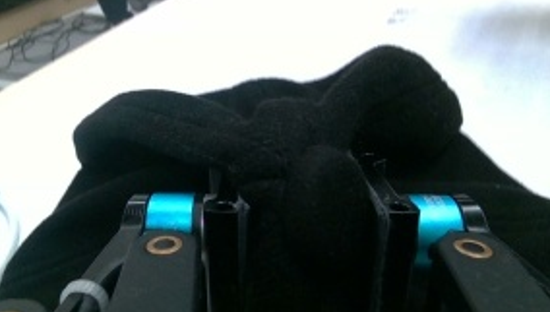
dist the cap located at (277, 128) to the point at (458, 76) (mm): 305
lens-to-cap located at (277, 128) distance (mm): 104
the point at (458, 76) camera depth (mm): 361
camera range to the point at (458, 258) (mm): 72
